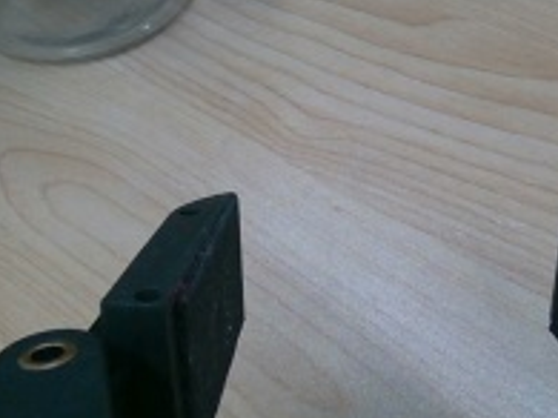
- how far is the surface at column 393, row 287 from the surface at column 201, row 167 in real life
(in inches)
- 2.6 in
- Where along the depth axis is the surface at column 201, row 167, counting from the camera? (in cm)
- 17.6 cm
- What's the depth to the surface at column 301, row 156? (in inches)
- 6.9 in
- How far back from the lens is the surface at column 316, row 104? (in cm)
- 18.7 cm
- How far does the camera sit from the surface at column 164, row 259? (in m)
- 0.083 m
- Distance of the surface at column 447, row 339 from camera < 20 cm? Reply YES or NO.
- YES
